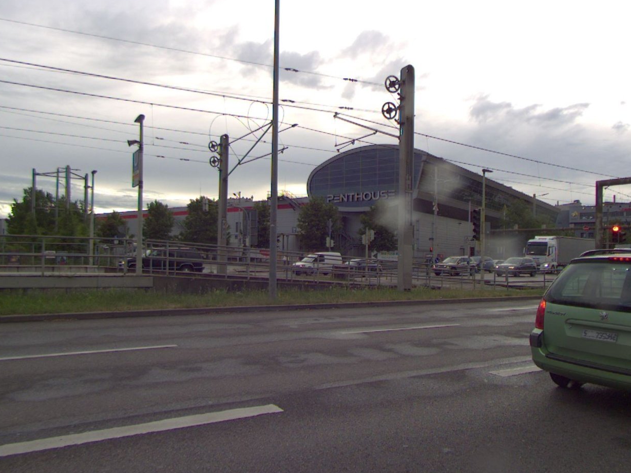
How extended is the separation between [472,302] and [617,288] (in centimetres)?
971

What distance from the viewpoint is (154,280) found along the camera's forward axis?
1317 centimetres

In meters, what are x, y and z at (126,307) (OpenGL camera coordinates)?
(-3.93, -1.40, -10.36)

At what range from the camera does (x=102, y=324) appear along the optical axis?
878 cm

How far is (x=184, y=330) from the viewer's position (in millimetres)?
8423

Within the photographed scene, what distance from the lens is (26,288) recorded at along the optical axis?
11.4 metres

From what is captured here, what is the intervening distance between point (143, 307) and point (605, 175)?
79.8 feet

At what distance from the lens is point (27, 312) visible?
946 cm

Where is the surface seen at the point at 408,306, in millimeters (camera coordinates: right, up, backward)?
(2428, -1743, -13198)

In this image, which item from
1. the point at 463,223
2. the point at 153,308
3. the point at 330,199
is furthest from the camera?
the point at 330,199

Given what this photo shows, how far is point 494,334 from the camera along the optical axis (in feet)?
29.6

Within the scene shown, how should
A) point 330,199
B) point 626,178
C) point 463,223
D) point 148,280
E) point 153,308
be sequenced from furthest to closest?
point 330,199, point 463,223, point 626,178, point 148,280, point 153,308

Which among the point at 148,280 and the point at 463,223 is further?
the point at 463,223

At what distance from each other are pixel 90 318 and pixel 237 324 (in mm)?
2893

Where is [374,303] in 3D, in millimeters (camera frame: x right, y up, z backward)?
(1527, -1710, -13282)

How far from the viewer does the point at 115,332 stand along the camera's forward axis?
26.4 feet

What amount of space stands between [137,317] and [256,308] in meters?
2.85

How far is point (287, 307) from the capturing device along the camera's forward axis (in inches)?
472

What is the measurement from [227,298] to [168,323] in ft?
9.97

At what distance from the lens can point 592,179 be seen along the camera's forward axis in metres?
26.5

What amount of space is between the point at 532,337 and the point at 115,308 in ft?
26.4

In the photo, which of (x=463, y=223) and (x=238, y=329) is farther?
(x=463, y=223)

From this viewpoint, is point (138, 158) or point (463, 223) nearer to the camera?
point (138, 158)
